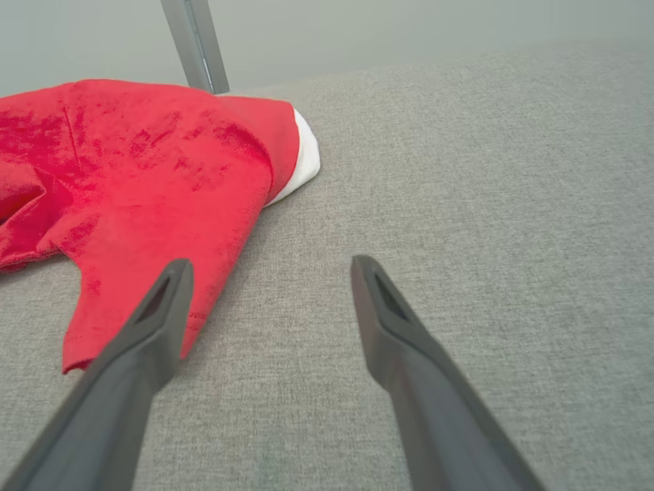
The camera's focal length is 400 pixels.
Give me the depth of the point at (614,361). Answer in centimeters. 16 centimeters
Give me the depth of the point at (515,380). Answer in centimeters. 16 centimeters
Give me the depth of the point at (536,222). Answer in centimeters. 21 centimeters
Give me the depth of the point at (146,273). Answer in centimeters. 18 centimeters
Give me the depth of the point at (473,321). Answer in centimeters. 18 centimeters
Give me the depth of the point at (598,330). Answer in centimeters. 17 centimeters
